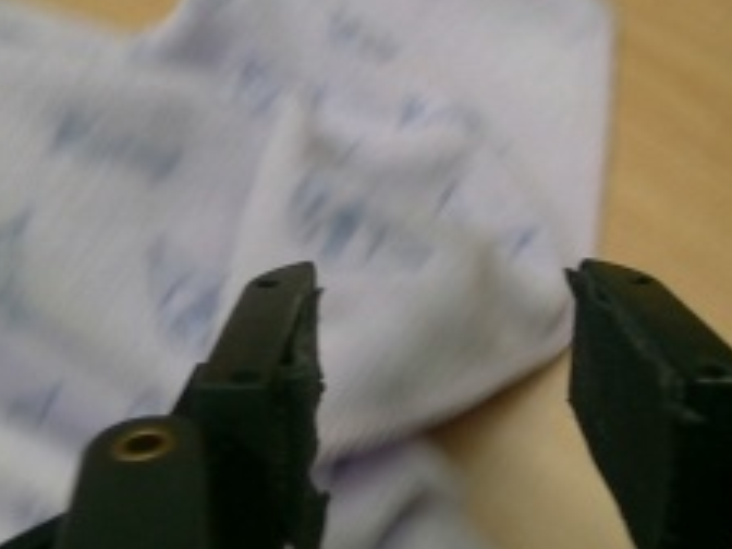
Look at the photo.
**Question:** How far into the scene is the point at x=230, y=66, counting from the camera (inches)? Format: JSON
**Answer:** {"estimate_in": 10.0}

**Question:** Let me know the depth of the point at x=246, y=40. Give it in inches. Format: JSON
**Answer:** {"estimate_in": 10.2}

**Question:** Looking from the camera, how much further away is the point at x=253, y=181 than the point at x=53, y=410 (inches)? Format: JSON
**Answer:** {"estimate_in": 1.3}

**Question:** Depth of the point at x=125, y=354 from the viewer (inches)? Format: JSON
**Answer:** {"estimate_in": 7.7}

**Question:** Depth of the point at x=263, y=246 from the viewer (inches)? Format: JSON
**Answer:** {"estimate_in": 7.9}

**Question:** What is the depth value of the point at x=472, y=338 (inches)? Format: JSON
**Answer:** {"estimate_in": 7.1}

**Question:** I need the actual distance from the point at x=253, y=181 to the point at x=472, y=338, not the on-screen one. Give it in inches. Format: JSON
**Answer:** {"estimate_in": 3.4}

